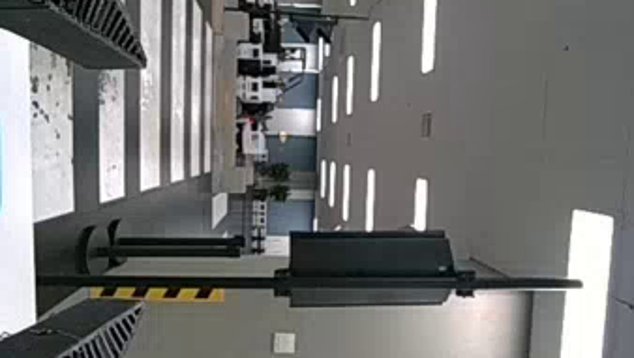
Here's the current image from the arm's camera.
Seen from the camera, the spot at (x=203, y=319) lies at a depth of 240.7 centimeters.
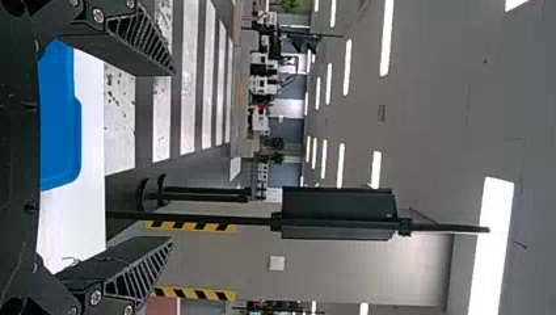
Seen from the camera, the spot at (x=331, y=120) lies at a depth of 825.4 centimeters.
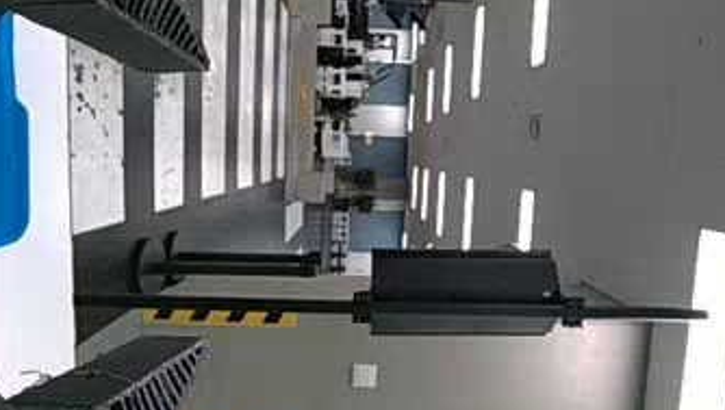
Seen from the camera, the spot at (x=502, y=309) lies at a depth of 170.3 centimeters.
